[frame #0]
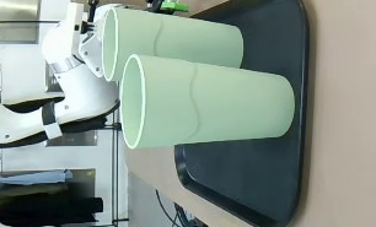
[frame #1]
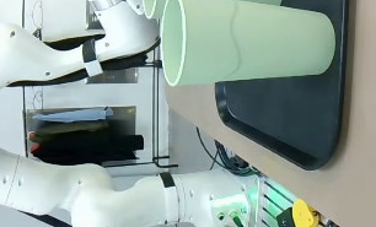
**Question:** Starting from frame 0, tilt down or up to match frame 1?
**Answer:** down

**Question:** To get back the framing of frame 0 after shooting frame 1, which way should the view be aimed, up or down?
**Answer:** up

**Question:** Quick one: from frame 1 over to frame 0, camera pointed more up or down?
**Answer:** up

